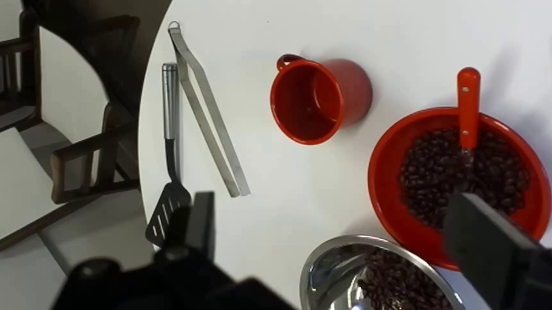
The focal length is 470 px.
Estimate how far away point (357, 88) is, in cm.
50.7
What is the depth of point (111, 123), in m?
1.562
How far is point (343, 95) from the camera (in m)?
0.480
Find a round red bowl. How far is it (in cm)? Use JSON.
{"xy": [384, 184], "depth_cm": 53.1}
